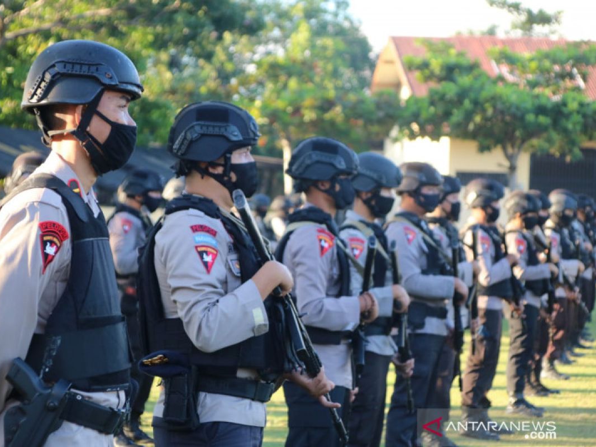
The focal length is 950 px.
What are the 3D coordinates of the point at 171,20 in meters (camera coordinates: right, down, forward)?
(-2.08, -3.32, 15.55)

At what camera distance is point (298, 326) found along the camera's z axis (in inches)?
149

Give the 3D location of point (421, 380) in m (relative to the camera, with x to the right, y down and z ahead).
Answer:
(0.96, 1.21, 7.35)

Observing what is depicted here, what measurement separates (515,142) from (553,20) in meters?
15.4

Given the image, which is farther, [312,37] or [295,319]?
[312,37]

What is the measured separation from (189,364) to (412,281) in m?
3.78

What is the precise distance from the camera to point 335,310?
5145 millimetres

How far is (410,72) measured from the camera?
30.9 meters

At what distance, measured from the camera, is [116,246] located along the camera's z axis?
840 cm

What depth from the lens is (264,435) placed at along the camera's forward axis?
326 inches

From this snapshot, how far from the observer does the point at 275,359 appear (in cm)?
370

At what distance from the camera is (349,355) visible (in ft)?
17.8

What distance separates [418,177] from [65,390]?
5280 mm

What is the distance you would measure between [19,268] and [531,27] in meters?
45.2

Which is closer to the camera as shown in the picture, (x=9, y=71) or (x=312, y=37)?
(x=9, y=71)

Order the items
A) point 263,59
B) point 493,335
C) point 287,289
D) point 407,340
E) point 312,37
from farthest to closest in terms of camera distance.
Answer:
point 312,37 → point 263,59 → point 493,335 → point 407,340 → point 287,289

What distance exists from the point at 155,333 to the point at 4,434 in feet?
3.79

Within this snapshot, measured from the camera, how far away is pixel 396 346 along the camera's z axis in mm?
6502

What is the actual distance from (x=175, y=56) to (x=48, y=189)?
1333 inches

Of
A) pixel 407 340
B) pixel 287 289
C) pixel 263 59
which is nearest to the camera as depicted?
pixel 287 289

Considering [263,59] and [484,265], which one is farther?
[263,59]

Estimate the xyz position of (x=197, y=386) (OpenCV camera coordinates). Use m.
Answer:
(-0.38, 0.62, 3.61)

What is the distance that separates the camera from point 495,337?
8989 mm
